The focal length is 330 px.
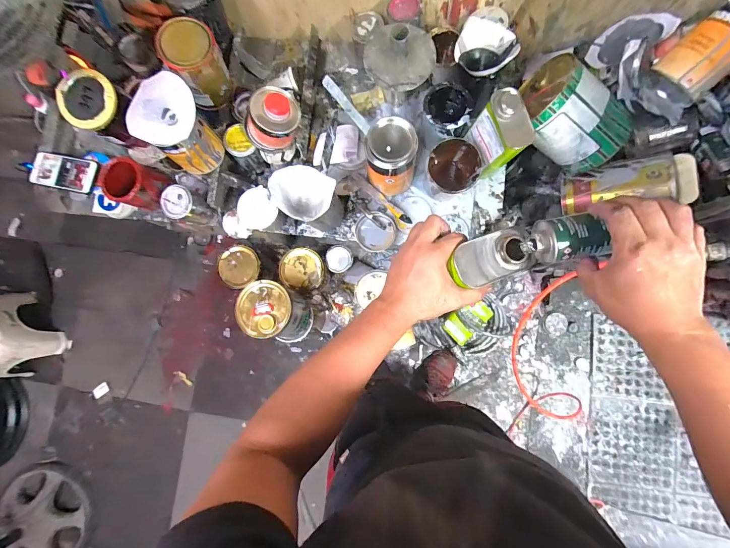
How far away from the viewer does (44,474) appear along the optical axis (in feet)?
4.639

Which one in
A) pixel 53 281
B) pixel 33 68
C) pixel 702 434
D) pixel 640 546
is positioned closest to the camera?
pixel 702 434

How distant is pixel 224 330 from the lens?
1.433m

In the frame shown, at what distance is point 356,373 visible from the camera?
0.378 metres

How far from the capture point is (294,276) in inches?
46.86

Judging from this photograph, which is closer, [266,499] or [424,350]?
[266,499]

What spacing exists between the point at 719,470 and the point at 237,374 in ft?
4.859

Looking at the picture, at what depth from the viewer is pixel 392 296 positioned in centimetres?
41.4

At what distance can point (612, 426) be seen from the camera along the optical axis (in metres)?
1.269

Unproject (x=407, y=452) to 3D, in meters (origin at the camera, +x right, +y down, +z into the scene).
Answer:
(0.047, 0.201, 0.369)

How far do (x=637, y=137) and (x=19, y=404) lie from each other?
8.229ft

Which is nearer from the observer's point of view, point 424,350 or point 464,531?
point 464,531

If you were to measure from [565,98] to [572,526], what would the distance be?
0.727 metres

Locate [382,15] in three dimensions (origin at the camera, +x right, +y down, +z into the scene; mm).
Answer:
(41, -585, 741)

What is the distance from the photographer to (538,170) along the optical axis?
0.928m

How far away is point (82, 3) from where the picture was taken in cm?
80.2

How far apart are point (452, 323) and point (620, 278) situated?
94.6 cm

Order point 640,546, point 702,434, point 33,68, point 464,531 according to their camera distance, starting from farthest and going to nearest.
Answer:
point 640,546, point 33,68, point 702,434, point 464,531

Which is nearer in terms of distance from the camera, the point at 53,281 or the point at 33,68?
the point at 33,68

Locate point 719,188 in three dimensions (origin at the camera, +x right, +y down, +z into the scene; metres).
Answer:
(0.777, -0.186, 0.717)

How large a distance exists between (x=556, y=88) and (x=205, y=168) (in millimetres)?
767

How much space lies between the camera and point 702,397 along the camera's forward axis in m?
0.291

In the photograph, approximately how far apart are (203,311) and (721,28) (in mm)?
1732
